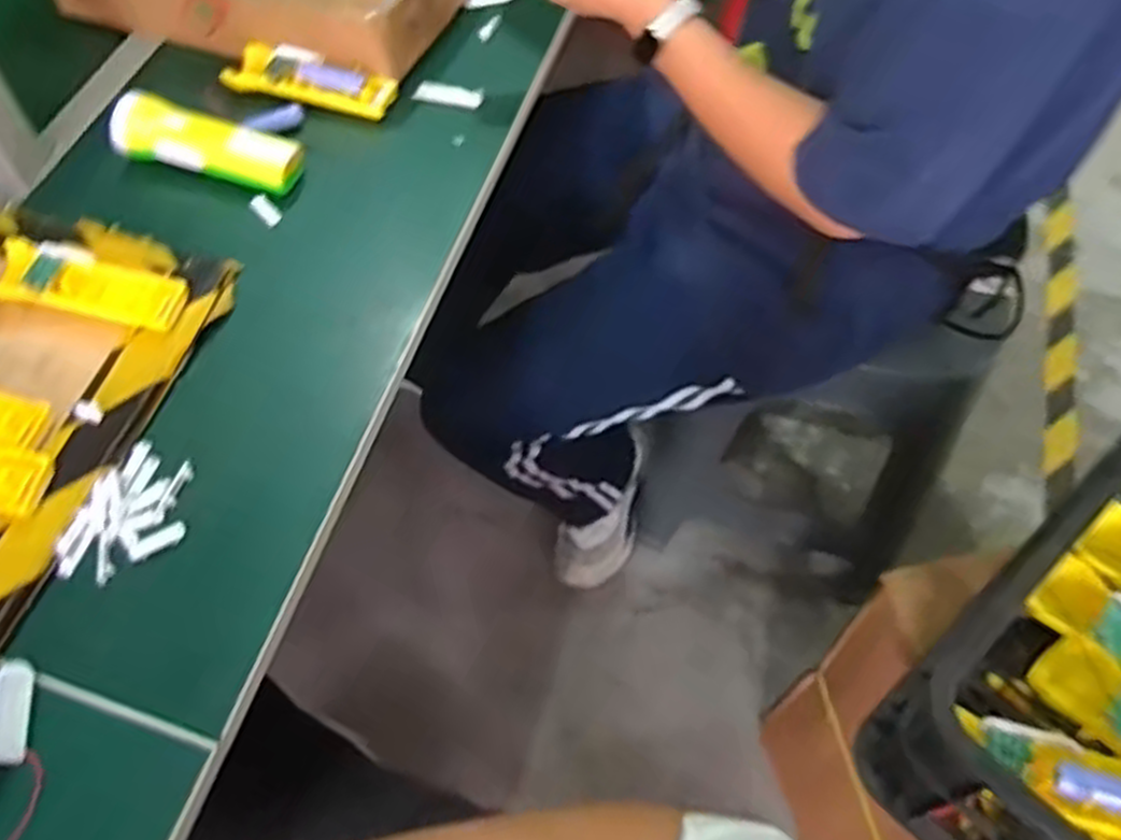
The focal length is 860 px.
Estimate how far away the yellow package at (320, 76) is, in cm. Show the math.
Opposite edges: (223, 69), (392, 104)
Real size ~ 16.3 cm
Apparent size = sqrt((392 - 223)**2 + (104 - 69)**2) = 173 px
Distance = focal length * real size / apparent size = 860 * 16.3 / 173 = 81.0 cm
